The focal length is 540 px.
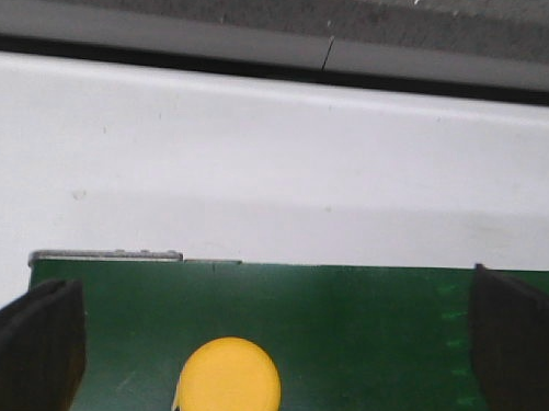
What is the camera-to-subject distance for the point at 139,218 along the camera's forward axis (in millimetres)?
371

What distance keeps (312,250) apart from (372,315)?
3.63 inches

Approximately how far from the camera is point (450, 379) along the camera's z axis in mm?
288

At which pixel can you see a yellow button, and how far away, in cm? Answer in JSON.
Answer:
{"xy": [229, 391], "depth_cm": 20.2}

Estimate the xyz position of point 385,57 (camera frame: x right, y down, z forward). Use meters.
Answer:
(0.090, -0.120, 0.435)

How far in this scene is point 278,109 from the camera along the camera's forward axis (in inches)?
17.20

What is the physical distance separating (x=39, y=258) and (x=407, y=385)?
201mm

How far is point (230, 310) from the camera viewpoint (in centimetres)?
28.6

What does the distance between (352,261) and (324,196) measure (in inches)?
2.14

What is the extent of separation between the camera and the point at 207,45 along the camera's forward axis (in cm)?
42.3

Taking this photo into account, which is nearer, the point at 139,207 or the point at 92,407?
the point at 92,407

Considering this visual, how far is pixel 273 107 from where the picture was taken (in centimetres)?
43.6

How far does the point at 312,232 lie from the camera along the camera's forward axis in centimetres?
38.8

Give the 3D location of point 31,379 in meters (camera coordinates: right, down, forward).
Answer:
(-0.035, 0.025, 0.079)

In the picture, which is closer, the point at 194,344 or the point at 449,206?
the point at 194,344

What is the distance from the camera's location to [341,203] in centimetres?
40.4

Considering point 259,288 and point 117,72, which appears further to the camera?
point 117,72

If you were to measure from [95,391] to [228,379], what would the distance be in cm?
9.0
